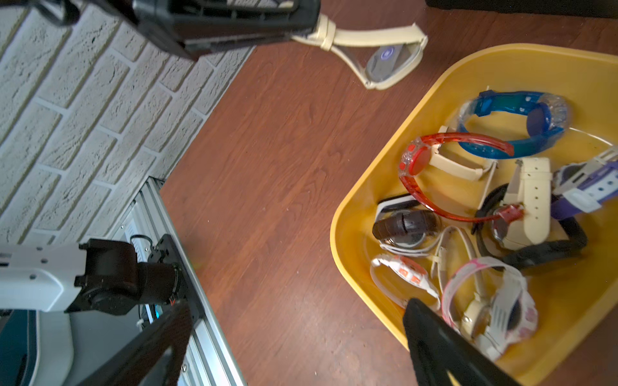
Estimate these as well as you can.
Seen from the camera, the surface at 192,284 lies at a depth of 38 cm.
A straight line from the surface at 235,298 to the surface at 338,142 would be 27 cm long.
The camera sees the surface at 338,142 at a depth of 32 cm.
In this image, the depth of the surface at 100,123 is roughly 46 cm.
